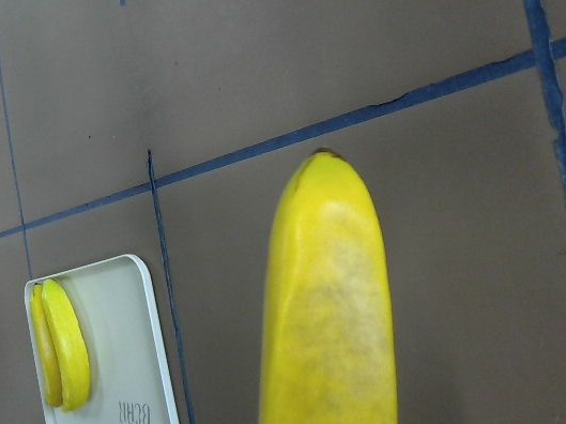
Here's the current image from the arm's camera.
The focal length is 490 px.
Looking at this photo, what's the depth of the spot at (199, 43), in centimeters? 46.9 cm
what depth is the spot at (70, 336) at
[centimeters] 68.3 cm
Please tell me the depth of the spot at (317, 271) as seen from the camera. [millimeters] 139 mm
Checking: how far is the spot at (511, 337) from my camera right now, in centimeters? 30.3 cm
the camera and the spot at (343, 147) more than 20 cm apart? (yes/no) yes
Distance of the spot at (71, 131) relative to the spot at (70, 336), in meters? 0.283 m
